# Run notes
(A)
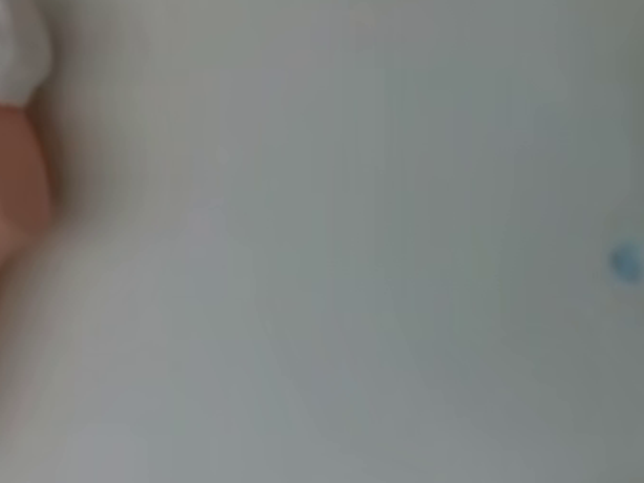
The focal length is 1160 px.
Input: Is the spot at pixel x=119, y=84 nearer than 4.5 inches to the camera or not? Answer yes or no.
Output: no
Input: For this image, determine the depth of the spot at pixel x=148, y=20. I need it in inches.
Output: about 10.5 inches
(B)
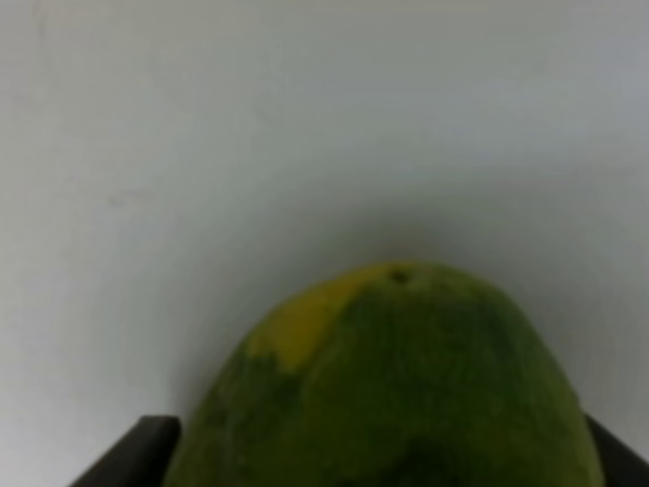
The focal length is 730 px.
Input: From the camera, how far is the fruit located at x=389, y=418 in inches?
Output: about 3.3 inches
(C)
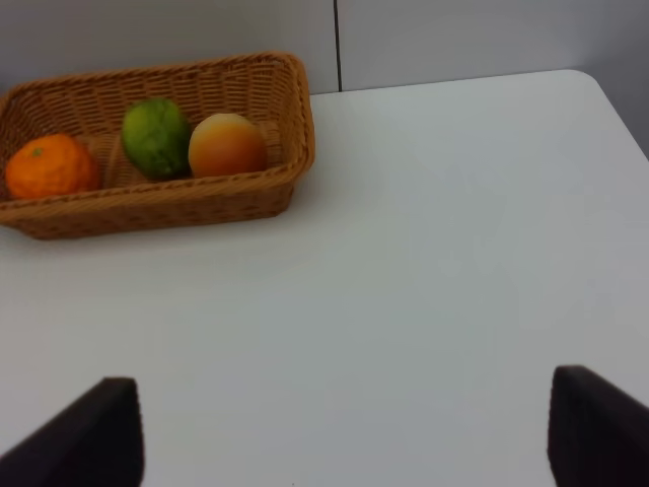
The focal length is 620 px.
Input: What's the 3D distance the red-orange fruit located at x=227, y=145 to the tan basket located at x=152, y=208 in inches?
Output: about 3.2 inches
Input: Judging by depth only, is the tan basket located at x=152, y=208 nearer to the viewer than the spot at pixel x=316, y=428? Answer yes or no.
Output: no
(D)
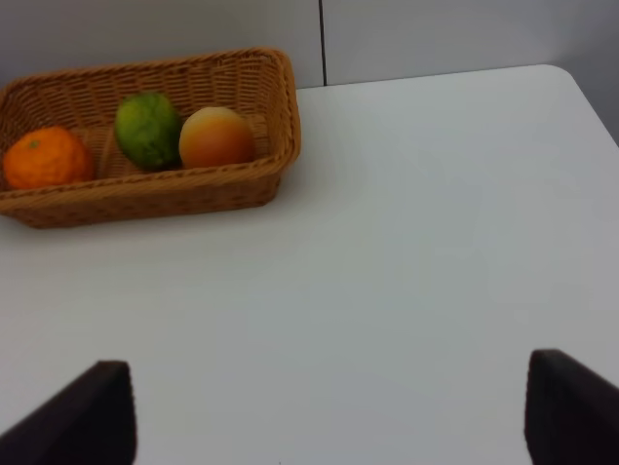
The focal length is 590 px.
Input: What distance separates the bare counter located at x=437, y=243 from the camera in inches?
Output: about 20.0 inches
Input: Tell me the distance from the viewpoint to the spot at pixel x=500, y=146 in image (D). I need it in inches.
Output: about 23.3 inches
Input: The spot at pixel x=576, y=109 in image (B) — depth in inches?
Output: about 5.0 inches
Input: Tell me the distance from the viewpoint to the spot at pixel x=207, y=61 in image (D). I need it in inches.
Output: about 24.9 inches
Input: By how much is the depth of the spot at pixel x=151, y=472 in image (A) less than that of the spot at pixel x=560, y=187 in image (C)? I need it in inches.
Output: 11.3 inches
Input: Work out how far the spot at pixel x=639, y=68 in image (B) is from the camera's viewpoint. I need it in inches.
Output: about 4.9 inches
